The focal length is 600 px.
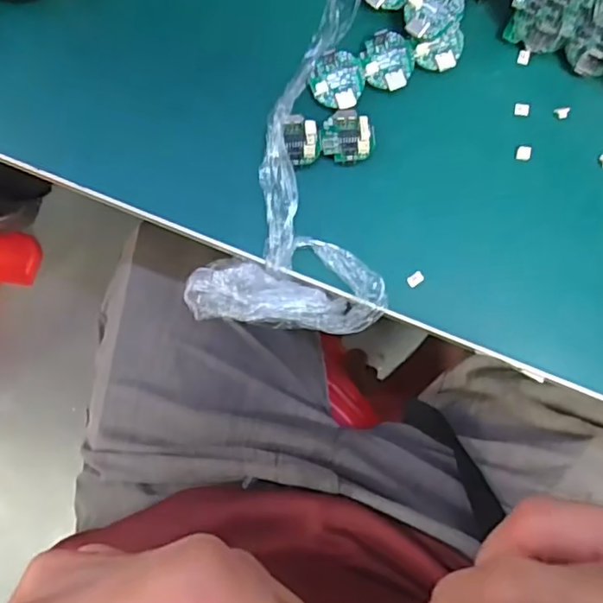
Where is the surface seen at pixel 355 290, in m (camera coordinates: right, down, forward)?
(0.024, -0.005, 0.265)

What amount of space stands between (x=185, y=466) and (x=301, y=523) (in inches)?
3.38

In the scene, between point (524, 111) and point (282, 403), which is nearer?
point (524, 111)

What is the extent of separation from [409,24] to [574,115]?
0.086 metres

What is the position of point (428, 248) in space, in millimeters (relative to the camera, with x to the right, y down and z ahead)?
(57, -24, 273)

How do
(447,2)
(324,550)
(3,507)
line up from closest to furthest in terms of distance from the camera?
(447,2), (324,550), (3,507)

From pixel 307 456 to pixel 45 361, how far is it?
704mm

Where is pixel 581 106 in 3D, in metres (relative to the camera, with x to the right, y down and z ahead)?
(0.127, -0.088, 0.272)

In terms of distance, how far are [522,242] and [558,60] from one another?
0.084 meters

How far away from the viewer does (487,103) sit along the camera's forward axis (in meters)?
0.274

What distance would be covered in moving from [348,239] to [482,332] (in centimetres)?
7.3

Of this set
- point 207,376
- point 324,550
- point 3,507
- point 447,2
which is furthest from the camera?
point 3,507

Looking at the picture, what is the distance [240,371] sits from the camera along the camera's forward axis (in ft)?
1.396

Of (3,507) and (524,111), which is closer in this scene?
(524,111)

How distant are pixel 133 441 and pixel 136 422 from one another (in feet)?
0.042

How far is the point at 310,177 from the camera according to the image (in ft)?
0.890

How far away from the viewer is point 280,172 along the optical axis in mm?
261

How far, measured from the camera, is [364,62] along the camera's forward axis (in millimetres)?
268

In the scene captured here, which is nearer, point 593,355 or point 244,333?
point 593,355

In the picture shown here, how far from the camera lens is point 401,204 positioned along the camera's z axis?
0.901 feet

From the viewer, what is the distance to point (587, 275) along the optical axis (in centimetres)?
27.1

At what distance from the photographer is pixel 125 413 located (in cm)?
41.8

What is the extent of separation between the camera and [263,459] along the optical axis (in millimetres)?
387
